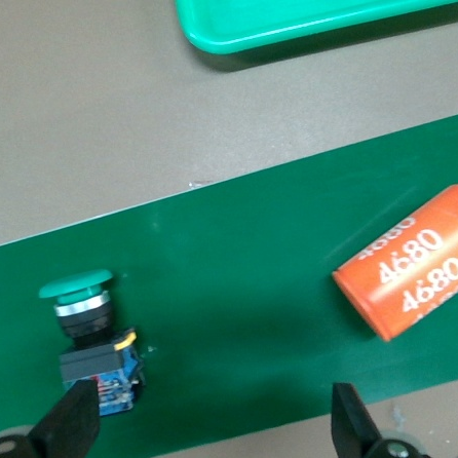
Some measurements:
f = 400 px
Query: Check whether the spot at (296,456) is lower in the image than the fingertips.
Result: yes
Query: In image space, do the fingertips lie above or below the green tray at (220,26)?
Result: below
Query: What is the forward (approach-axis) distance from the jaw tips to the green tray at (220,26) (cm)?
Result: 15.7 centimeters
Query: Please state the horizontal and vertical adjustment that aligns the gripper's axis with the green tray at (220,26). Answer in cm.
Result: left 0.6 centimeters and up 20.9 centimeters
